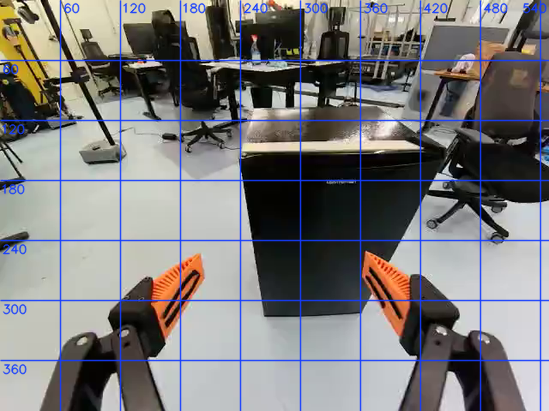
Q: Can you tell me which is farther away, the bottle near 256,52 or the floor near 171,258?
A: bottle
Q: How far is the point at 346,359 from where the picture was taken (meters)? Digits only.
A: 0.82
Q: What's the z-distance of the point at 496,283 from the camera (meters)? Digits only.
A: 1.06
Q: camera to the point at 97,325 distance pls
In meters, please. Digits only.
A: 0.92
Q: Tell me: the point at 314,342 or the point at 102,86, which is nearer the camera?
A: point at 314,342
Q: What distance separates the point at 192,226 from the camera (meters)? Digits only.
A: 1.42
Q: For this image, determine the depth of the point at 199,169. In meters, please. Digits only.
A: 2.06
